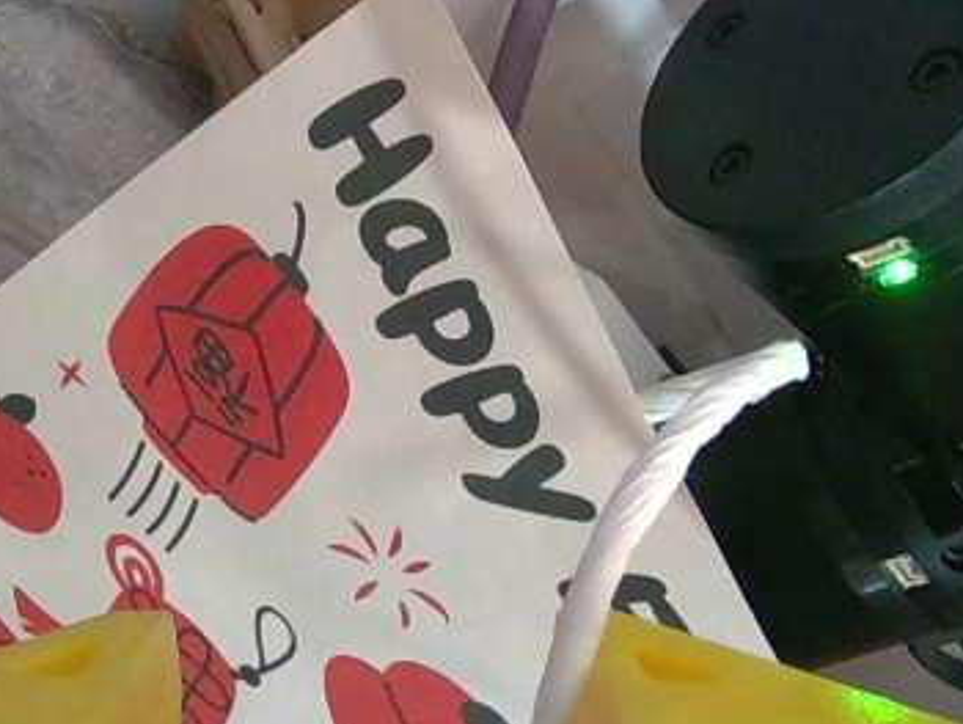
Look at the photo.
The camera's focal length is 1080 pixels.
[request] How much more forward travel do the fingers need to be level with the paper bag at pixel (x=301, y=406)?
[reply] 0.091 meters
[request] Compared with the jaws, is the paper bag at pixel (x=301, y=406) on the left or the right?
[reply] left
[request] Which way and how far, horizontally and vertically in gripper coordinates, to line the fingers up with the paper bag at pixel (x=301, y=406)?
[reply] left by 0.011 meters, down by 0.032 meters
